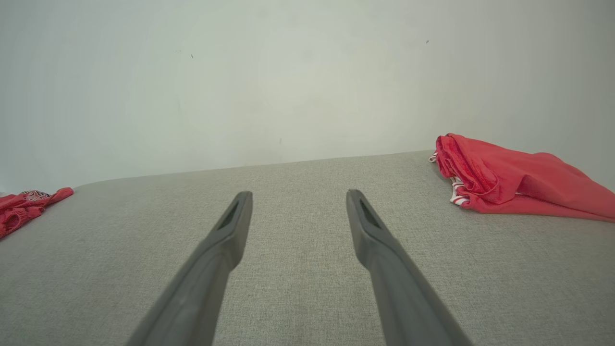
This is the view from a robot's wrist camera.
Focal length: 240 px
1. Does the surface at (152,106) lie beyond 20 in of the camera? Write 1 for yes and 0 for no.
1
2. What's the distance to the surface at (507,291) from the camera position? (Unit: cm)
Around 19.7 cm.
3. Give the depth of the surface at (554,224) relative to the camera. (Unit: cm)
It's 25.5 cm away.
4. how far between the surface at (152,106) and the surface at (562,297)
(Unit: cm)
They're about 86.5 cm apart.
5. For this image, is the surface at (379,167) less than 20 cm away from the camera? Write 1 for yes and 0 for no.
0
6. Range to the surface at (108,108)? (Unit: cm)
66.8 cm, roughly.
